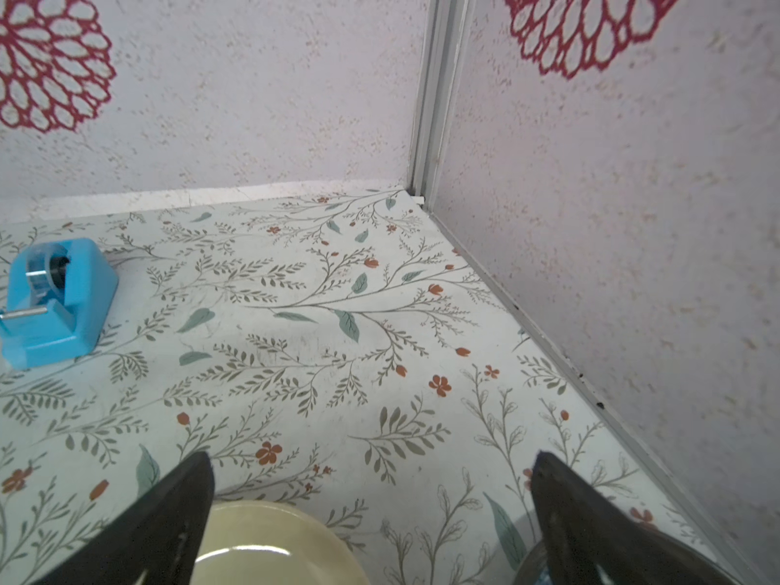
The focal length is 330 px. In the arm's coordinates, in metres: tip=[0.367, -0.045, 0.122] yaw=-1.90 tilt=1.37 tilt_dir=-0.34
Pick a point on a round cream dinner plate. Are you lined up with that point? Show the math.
Round cream dinner plate: at (264, 543)
Where the gripper would land if lowered straight down: (366, 584)
Offset right in the image ≈ -0.055 m
Offset up in the image ≈ 0.015 m
Image right, in the arm's axes = (cos(yaw), sin(yaw)) = (cos(-1.90), sin(-1.90)) = (-0.323, -0.946)
Image up, in the arm's axes = (-sin(yaw), cos(yaw)) = (0.946, -0.323)
Move = offset right * image right + offset up * image up = -0.055 * (-0.323, -0.946) + 0.015 * (0.946, -0.323) = (0.032, 0.047) m
Goal = tip + move = (0.367, -0.045) + (0.032, 0.047) = (0.399, 0.002) m
Distance to move = sqrt(0.032^2 + 0.047^2) = 0.057 m
Lined up (within 0.02 m)? 0.057 >= 0.02, so no
